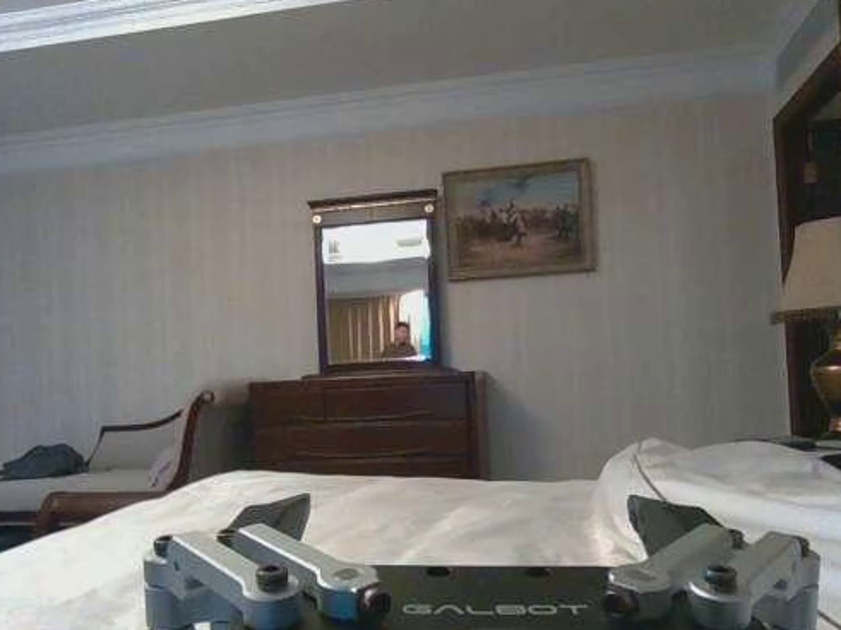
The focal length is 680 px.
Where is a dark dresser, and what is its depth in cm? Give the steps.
Position in the image: (391, 421)
Opposite edges: (252, 425), (485, 425)
Size in pixels = 485 - 252 = 233 px
Physical size ≈ 116.0 cm
Depth = focal length × physical size / size in pixels = 680 × 116.0 / 233 = 338.5 cm
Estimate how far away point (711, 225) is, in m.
3.458
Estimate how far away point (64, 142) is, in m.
4.128
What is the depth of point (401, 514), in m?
1.247
